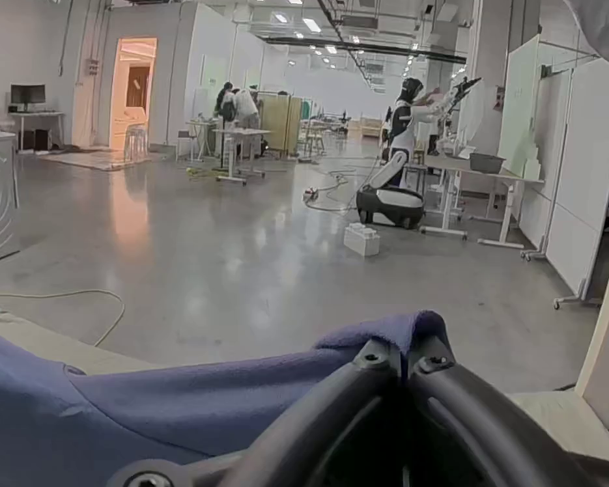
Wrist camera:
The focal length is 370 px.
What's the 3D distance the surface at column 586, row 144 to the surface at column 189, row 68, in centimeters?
653 centimeters
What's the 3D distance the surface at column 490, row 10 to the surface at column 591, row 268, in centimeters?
452 centimeters
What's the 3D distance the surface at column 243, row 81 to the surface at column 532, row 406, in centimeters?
739 centimeters
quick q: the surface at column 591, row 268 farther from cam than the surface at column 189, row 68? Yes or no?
No
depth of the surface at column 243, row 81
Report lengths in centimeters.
694 centimeters
